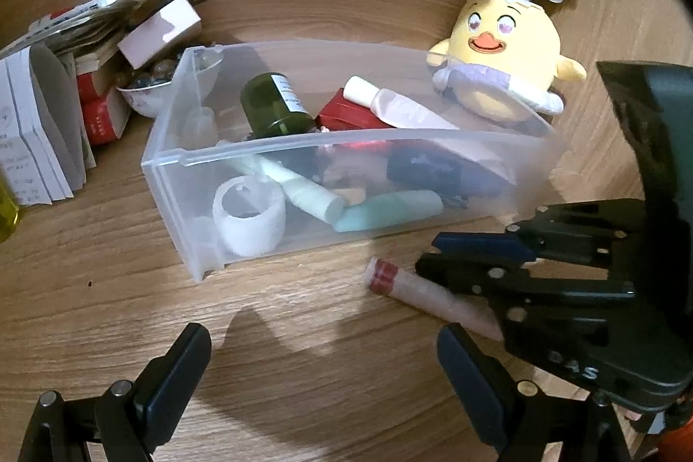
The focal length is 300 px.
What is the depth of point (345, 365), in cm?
12.6
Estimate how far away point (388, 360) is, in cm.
12.9
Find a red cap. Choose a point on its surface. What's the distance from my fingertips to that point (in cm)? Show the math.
Where the fingertips would meet: at (323, 322), depth: about 13.1 cm
Red cap: at (426, 292), depth: about 13.9 cm
Ahead = object depth - fingertip depth = 13.9 - 13.1 = 0.8 cm
Right of the fingertips: about 5.1 cm
Down from the fingertips: about -1.1 cm
Straight-line distance = sqrt(ahead^2 + right^2 + down^2) = sqrt(0.8^2 + 5.1^2 + (-1.1)^2) = 5.3 cm
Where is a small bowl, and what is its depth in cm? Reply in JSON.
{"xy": [149, 99], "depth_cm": 19.5}
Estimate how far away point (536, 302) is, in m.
0.091
